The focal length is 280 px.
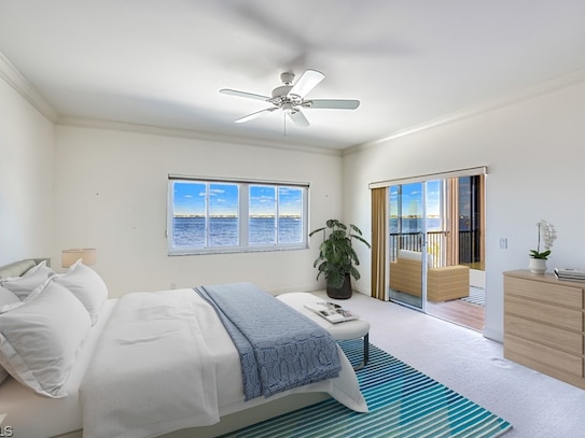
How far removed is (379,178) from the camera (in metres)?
4.74

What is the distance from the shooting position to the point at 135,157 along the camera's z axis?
392cm

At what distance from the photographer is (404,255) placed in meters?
4.76

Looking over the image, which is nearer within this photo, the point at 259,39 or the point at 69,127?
the point at 259,39

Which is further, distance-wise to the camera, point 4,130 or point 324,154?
point 324,154

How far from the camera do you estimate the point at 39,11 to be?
171 cm

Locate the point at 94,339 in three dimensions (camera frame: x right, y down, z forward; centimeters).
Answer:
(-140, 84, 192)

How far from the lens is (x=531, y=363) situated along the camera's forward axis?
2655 millimetres

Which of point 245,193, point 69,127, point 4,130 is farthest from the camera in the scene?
point 245,193

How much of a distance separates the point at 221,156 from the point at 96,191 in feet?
5.95

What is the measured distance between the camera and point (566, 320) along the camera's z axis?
7.98ft

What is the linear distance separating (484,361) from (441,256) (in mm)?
3068

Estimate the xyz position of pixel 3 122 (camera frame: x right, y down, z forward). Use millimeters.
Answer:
(-2515, -846, 2328)

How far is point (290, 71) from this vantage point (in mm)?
2471

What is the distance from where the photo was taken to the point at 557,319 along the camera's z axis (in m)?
2.48

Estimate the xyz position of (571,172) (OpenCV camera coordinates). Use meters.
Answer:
(2.59, -0.44, 2.69)

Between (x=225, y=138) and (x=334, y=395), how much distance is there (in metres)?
3.79

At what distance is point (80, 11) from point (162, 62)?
2.14 ft

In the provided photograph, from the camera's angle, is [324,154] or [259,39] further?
[324,154]

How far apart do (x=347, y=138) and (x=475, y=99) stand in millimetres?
1907

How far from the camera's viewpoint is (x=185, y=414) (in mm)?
1531

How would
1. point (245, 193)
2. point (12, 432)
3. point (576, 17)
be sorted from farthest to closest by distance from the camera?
point (245, 193), point (576, 17), point (12, 432)

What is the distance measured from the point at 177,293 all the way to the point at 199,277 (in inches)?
57.8
